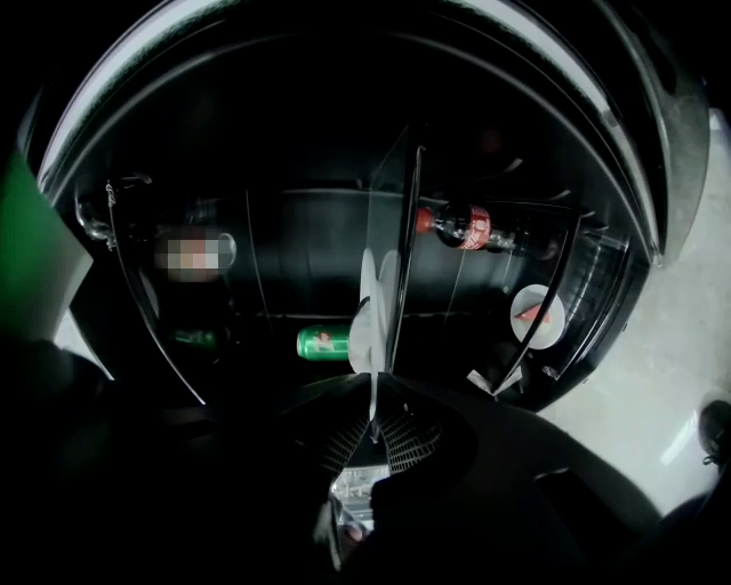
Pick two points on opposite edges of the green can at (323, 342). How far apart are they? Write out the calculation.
True span ≈ 5.6 cm
Edge pixels: (323, 326), (323, 360)
Span in pixels = 360 - 326 = 34 px
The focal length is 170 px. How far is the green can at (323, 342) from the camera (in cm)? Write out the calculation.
Depth = focal length · true span / span in pixels = 170 · 5.6 / 34 = 28.0 cm
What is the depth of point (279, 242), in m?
0.274
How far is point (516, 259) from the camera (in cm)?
36.6
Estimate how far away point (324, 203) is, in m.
0.267
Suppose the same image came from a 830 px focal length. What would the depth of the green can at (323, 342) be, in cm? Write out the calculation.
Depth = focal length · true span / span in pixels = 830 · 5.6 / 34 = 136.7 cm
